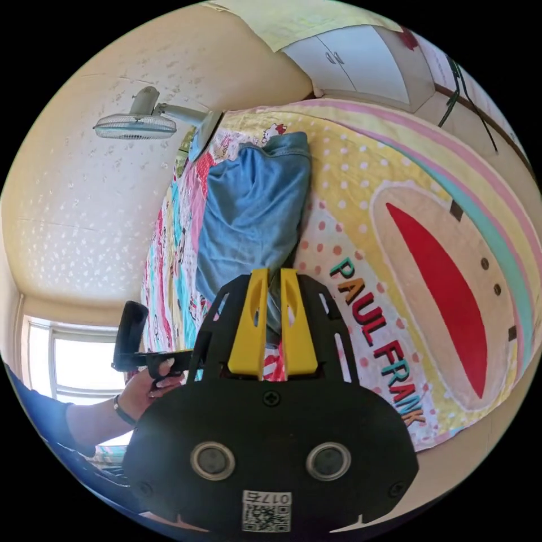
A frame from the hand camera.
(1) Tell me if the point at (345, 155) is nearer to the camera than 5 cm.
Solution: no
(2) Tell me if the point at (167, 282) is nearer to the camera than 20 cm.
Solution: no
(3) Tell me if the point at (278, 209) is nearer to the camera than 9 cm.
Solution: no
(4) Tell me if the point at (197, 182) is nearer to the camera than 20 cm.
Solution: no
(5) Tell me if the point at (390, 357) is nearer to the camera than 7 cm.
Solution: no
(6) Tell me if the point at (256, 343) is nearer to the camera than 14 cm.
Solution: yes
